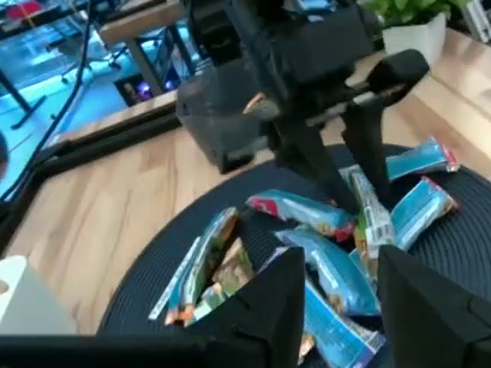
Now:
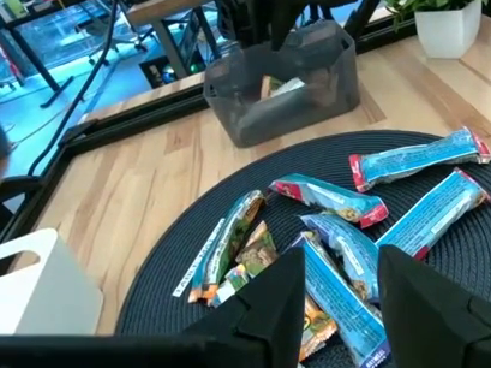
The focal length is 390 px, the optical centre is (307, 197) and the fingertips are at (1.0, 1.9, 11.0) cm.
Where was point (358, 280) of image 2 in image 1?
[333, 293]
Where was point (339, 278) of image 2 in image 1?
[314, 292]
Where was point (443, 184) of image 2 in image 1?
[412, 193]
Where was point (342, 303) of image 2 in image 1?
[318, 318]
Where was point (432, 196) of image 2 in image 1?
[402, 206]
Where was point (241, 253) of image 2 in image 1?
[217, 271]
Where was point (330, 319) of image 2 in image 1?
[308, 334]
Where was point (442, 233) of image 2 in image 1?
[413, 242]
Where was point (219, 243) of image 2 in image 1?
[194, 262]
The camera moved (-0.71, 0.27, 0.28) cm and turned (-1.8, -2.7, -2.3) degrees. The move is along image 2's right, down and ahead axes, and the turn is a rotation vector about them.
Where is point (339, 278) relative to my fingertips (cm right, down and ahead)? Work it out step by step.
Match in image 1: (314, 292)
Lens distortion: small
Without the rotation = (314, 292) rotated by (1.8, 2.7, 2.3) degrees = (329, 280)
Disparity in x = 329 - 339 = -10 px
Pixels from centre = 329 - 307 = 22 px
Depth = (focal length · move right - pixels from centre · move ahead) / disparity = (390 · (-0.71) - 22 · 0.28) / (-10) = (-276.9 - 6.16) / (-10) = -283.06 / (-10) = 28.3 cm
Right of the camera = (x - centre x) · depth / focal length = (339 - 307) · 28.3 / 390 = 2.3 cm
Down from the camera = (y - centre y) · depth / focal length = (278 - 197) · 28.3 / 390 = 5.9 cm
From the fingertips = (right, down, depth) - fingertips = (2.3, 5.9, 28.3) - (1.0, 1.9, 11.0) = (1.3, 4.0, 17.3) cm
Between the fingers? no
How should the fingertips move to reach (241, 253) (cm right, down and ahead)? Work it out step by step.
Match in image 1: (217, 271)
Lens distortion: small
Without the rotation = (217, 271) rotated by (1.8, 2.7, 2.3) degrees = (234, 254)
Disparity in x = 234 - 241 = -7 px, too small to triangulate
Estimated depth ≈ 35.3 cm
Right of the camera = (x - centre x) · depth / focal length = (241 - 307) · 35.3 / 390 = -6.0 cm
Down from the camera = (y - centre y) · depth / focal length = (253 - 197) · 35.3 / 390 = 5.1 cm
From the fingertips = (right, down, depth) - fingertips = (-6.0, 5.1, 35.3) - (1.0, 1.9, 11.0) = (-7.0, 3.2, 24.3) cm
Between the fingers? no
